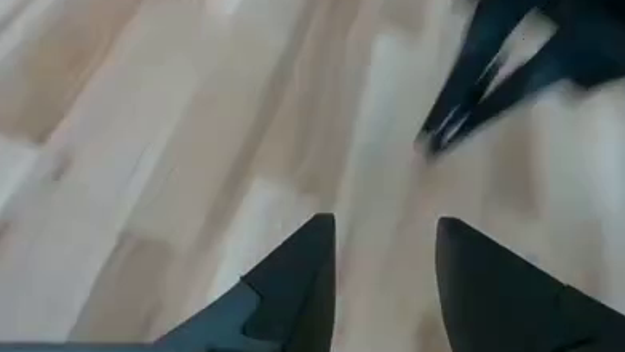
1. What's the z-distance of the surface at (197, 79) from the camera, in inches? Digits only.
10.3
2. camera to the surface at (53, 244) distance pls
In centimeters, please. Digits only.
20.6
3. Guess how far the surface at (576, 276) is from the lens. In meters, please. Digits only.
0.290
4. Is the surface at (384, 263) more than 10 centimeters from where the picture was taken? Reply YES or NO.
YES
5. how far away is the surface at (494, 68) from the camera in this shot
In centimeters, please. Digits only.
20.1
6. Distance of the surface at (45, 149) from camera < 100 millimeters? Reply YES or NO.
NO
